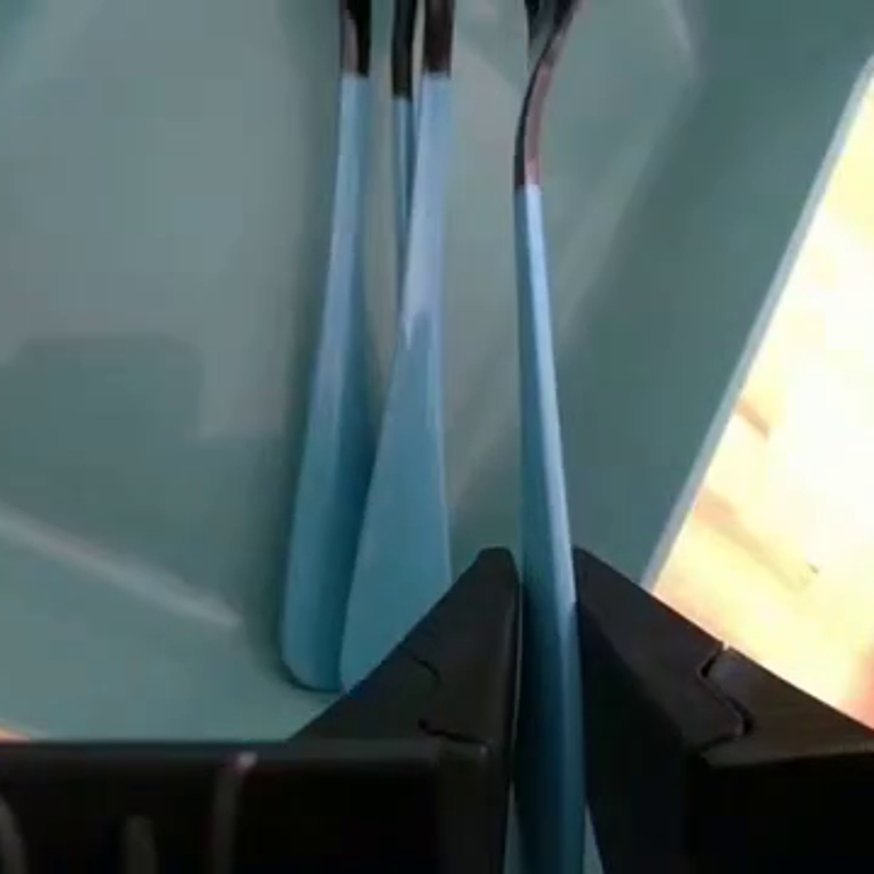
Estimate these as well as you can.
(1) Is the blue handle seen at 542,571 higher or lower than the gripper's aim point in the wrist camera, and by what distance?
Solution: up by 0.010 meters
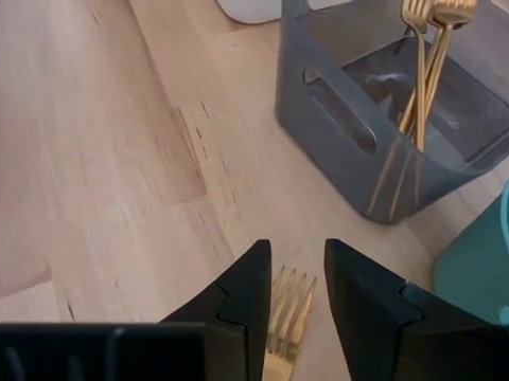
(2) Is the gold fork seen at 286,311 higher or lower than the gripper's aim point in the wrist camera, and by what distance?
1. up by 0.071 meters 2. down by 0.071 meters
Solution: 2
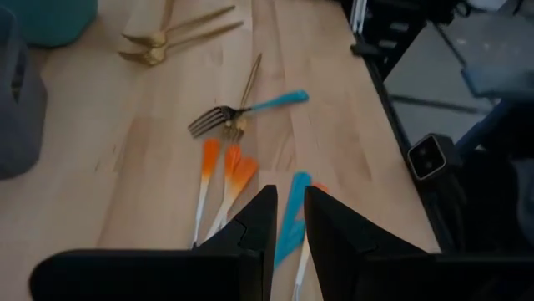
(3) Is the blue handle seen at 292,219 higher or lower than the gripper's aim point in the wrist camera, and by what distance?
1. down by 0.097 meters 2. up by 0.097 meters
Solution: 1
